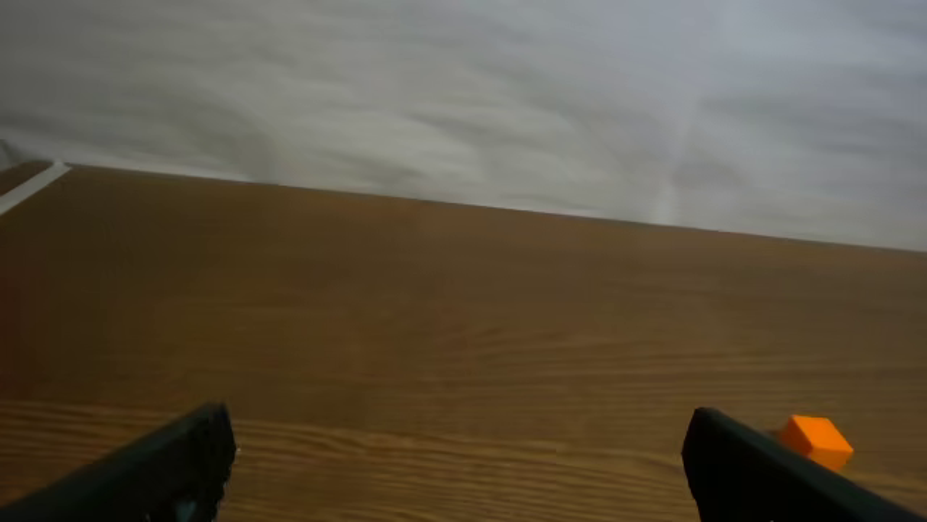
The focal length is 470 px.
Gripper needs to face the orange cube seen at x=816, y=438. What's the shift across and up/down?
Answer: 225 millimetres right and 162 millimetres down, roughly.
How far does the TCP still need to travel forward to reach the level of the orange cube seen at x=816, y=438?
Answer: Still 162 millimetres.
